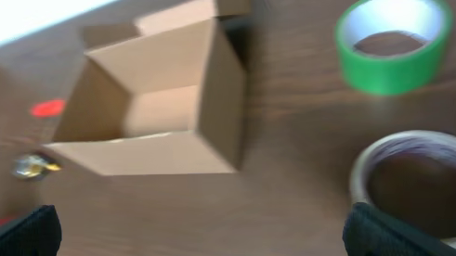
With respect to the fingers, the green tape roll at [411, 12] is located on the right.
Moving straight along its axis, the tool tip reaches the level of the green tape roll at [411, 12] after 24.0 centimeters.
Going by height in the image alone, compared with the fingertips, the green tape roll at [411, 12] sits higher.
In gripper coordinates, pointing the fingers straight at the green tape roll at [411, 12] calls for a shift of 20.7 centimeters to the right and 4.3 centimeters up.
